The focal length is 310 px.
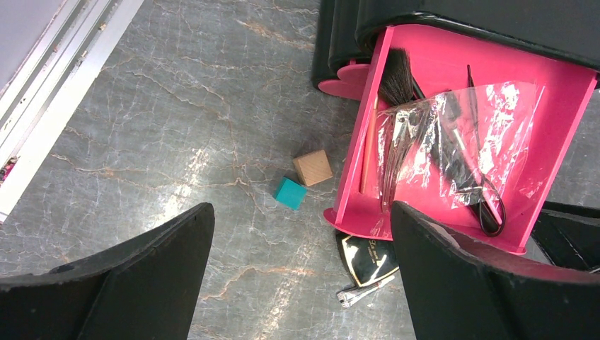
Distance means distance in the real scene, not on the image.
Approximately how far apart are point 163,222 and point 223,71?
16.5 centimetres

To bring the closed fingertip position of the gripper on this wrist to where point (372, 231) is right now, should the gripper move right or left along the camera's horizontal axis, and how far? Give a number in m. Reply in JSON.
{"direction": "right", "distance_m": 0.050}

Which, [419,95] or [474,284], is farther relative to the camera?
[419,95]

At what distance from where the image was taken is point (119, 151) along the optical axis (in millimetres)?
295

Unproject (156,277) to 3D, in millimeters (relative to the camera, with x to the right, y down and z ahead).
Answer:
(-45, 32, 91)

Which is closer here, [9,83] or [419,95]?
[419,95]

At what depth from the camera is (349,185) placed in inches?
8.23

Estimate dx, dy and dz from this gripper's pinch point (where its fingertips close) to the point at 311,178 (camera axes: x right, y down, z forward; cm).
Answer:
(0.9, -1.1, 16.1)

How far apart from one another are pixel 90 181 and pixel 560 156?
409mm

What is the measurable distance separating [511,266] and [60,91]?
0.375 metres

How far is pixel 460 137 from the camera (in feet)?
0.767

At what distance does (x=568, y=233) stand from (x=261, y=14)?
377mm

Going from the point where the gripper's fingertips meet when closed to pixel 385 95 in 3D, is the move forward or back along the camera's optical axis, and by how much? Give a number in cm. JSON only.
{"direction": "forward", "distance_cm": 6.2}

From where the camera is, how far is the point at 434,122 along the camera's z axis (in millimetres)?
218

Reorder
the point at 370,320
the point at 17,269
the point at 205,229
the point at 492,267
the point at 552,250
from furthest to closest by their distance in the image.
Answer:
the point at 370,320 > the point at 552,250 > the point at 17,269 > the point at 205,229 > the point at 492,267

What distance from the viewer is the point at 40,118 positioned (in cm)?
29.1

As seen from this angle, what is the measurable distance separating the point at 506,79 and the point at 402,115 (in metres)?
0.101

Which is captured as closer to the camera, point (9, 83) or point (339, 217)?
point (339, 217)

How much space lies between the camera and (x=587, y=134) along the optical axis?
437 millimetres

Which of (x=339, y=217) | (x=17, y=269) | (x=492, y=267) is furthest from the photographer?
(x=17, y=269)

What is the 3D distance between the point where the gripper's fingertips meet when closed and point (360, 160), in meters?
0.098

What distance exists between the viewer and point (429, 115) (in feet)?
0.700

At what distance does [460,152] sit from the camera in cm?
24.0

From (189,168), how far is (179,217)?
0.665 ft

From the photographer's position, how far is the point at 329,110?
344 millimetres

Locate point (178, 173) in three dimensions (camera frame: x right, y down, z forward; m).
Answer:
(-0.128, 0.002, 0.309)

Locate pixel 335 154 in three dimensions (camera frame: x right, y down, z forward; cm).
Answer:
(3.5, -1.8, 34.7)
